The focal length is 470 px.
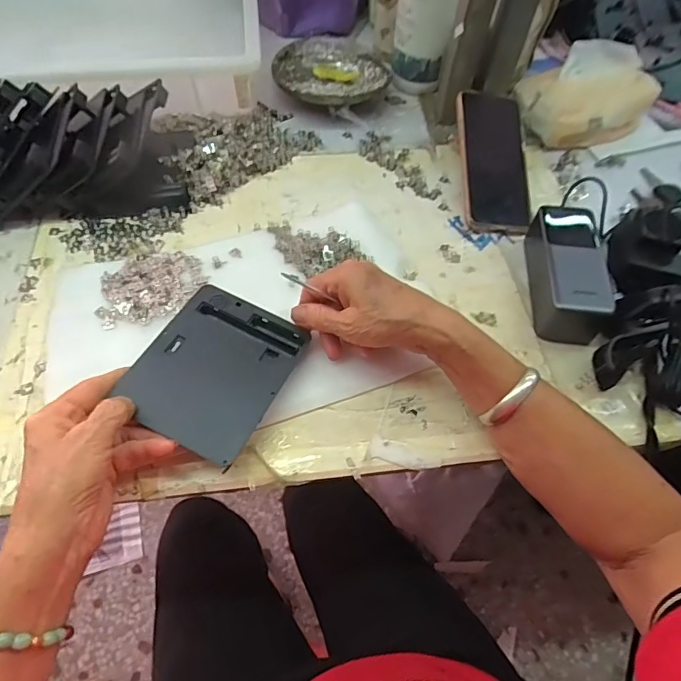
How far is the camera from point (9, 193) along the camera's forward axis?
0.45m

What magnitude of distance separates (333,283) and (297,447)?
13.5 centimetres

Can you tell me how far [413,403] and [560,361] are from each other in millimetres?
144

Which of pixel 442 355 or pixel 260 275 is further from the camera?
pixel 260 275

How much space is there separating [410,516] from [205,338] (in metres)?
0.82

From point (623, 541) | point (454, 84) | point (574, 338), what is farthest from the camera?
point (454, 84)

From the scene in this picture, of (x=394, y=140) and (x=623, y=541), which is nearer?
(x=623, y=541)

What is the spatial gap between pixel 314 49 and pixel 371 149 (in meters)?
0.16

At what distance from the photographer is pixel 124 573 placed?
1.03 meters

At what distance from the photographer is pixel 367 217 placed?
501 millimetres

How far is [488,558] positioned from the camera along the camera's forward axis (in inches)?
40.91

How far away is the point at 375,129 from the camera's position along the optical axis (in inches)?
22.56

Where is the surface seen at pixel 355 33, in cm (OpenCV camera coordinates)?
(2.2, -45.4, 69.3)

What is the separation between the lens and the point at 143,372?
1.210ft

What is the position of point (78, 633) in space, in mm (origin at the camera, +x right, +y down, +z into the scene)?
(-538, 602, 963)

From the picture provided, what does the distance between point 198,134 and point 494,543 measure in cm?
104.3

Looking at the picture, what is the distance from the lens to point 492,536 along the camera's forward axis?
109.7 centimetres

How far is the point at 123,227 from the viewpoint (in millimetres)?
489

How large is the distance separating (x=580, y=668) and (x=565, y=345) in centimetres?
88.3

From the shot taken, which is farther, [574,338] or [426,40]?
[426,40]

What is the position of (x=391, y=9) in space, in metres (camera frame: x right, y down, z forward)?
(0.063, -0.412, 0.582)

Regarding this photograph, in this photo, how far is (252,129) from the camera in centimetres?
56.6

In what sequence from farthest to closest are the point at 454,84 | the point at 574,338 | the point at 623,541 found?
1. the point at 454,84
2. the point at 574,338
3. the point at 623,541
